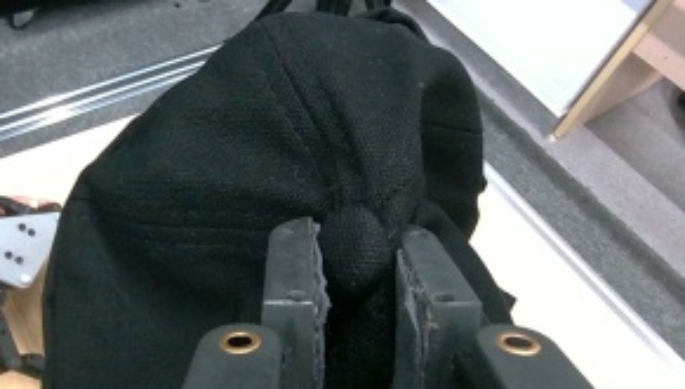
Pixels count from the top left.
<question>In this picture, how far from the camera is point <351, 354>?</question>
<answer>0.09 meters</answer>
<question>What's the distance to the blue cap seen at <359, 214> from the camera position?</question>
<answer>not visible</answer>
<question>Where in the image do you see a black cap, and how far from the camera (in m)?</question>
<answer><276, 147>, 0.12 meters</answer>
